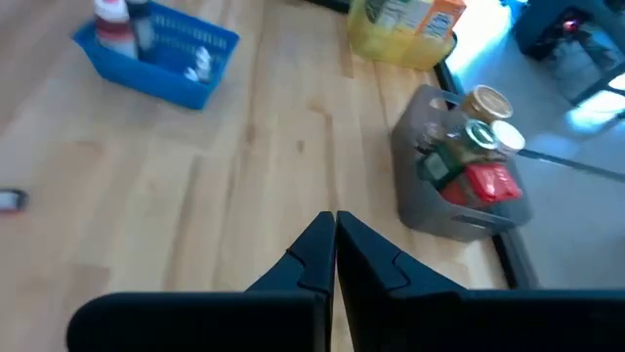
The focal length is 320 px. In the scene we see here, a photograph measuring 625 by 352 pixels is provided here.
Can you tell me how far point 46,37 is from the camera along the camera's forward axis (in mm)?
391

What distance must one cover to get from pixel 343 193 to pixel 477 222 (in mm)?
159

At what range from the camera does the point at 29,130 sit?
323mm

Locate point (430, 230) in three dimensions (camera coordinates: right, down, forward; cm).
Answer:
(15.0, 7.1, 40.0)

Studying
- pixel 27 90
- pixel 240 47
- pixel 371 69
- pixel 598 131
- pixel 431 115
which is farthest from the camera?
pixel 598 131

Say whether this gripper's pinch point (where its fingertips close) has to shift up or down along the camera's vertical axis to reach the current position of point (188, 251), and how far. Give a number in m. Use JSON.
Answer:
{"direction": "down", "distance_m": 0.057}

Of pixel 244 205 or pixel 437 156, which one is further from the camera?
pixel 437 156

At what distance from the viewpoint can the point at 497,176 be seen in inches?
15.00

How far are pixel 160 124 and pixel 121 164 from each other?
0.067 m

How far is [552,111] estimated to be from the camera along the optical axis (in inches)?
101.12

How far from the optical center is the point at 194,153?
1.213 ft

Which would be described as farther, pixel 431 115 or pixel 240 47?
pixel 240 47

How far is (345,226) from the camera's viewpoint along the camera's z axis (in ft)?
0.301

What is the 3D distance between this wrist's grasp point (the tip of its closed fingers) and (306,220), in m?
0.261

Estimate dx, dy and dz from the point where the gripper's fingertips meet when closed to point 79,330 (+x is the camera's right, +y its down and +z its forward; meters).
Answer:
(-0.037, -0.001, -0.074)

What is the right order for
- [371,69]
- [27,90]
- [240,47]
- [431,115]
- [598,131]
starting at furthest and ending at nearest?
1. [598,131]
2. [371,69]
3. [240,47]
4. [431,115]
5. [27,90]

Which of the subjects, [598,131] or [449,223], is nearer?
[449,223]

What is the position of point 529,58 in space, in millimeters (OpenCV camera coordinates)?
(2100, -1109, 3017)

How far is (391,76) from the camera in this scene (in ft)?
1.898

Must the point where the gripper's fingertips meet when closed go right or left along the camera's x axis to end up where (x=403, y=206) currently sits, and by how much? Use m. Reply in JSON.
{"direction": "right", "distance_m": 0.107}

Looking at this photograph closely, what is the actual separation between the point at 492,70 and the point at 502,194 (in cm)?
275.1

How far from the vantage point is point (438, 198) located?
0.343m

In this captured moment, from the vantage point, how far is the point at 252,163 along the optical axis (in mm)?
386

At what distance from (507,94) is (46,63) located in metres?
2.868

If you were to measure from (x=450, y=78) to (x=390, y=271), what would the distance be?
63.6 cm

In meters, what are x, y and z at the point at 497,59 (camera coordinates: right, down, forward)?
(1.654, -1.016, 2.793)

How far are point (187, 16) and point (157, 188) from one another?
23.0 cm
